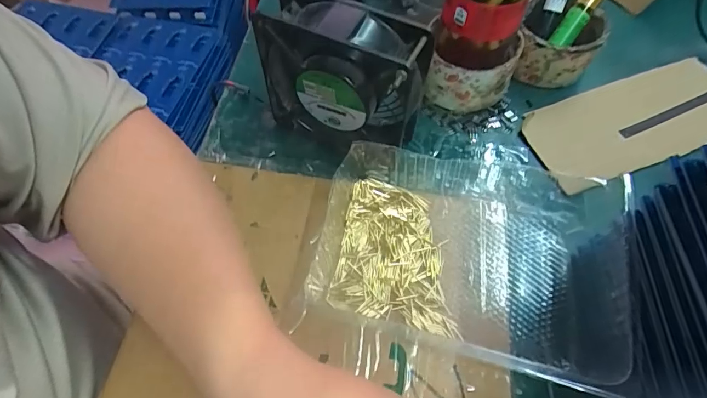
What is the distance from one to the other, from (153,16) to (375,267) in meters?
0.576

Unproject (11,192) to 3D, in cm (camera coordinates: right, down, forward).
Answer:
(-20.8, -0.4, 24.0)

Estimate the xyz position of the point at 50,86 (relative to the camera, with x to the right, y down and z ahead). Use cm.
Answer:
(-17.9, -6.6, 23.3)

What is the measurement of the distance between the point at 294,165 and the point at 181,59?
0.332 metres

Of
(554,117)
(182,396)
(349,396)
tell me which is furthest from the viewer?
(554,117)

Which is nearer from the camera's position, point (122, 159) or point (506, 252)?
point (122, 159)

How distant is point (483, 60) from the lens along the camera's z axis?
0.355 metres

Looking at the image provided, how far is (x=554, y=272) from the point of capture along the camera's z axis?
30.6 centimetres

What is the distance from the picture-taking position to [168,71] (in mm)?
560

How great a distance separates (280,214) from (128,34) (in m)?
0.470

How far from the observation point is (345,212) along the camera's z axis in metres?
0.326

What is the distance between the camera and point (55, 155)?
0.243 m

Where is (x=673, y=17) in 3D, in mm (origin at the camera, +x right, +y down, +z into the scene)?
(315, -180, 429)

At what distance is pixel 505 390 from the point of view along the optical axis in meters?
0.275

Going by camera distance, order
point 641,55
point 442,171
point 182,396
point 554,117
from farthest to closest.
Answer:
point 641,55 → point 554,117 → point 442,171 → point 182,396

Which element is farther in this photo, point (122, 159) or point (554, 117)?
point (554, 117)

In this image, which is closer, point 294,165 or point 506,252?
point 506,252

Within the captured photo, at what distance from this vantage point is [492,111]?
382 mm

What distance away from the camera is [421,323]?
0.939 feet

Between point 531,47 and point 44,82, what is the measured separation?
36.8 centimetres

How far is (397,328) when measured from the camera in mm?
286

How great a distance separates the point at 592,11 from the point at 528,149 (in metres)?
0.138

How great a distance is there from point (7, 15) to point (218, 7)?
1.865ft
